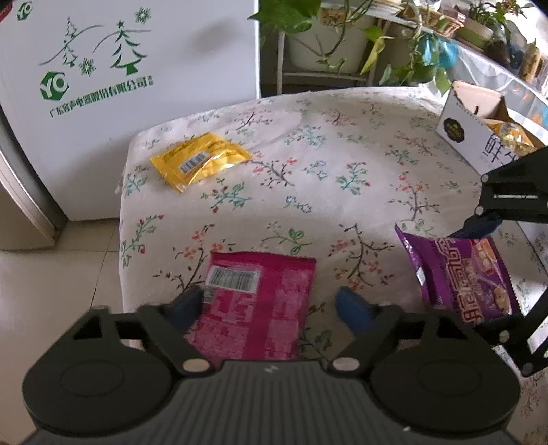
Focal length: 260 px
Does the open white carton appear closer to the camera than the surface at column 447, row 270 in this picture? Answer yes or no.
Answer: No.
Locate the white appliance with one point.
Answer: column 120, row 85
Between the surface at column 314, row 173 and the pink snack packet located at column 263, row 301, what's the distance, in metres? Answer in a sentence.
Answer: From the surface at column 314, row 173 to the pink snack packet located at column 263, row 301 it is 0.135 metres.
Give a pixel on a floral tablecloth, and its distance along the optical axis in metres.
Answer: column 342, row 154, 0.250 metres
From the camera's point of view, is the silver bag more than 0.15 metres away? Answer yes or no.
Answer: I can't answer that: there isn't a silver bag in the photo.
